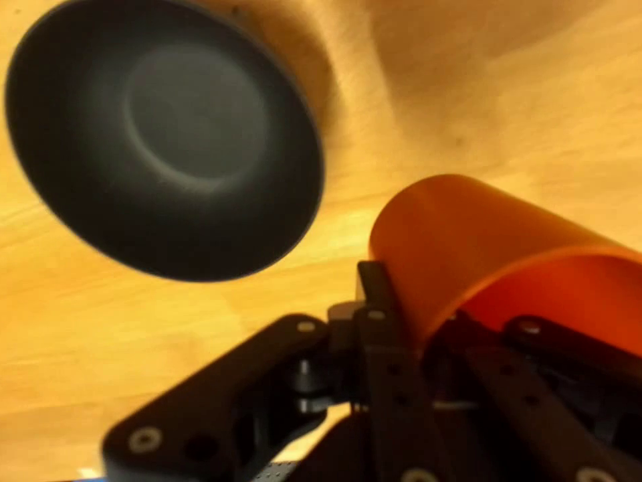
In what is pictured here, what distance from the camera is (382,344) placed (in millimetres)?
110

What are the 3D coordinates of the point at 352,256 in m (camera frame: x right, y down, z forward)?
(0.024, 0.012, 0.380)

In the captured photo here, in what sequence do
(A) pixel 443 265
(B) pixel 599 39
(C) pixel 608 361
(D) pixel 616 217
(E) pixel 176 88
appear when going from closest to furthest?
(C) pixel 608 361
(A) pixel 443 265
(B) pixel 599 39
(E) pixel 176 88
(D) pixel 616 217

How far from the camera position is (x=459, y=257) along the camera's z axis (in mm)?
129

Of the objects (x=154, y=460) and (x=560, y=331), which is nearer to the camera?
(x=154, y=460)

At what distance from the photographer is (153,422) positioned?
0.286ft

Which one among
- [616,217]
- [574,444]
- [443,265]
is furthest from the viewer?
[616,217]

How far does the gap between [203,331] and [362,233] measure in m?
0.187

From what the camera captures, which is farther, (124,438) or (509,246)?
(509,246)

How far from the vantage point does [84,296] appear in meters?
0.439

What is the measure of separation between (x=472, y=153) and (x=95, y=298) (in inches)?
13.52

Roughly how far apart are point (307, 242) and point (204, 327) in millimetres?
146

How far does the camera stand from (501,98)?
0.976 feet

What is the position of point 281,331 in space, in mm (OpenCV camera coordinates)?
(-9, 22, 117)

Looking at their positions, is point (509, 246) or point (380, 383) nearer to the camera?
point (380, 383)

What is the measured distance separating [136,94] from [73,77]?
4.0 centimetres

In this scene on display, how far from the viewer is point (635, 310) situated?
0.151 m

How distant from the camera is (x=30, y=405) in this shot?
56.0cm

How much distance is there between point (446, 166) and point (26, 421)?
576 mm

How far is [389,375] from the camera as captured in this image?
9.6 cm

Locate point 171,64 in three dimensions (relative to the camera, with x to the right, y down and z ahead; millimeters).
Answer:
(-92, -109, 298)

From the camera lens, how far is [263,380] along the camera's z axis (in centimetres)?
10.1

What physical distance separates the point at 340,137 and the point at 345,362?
0.223 m
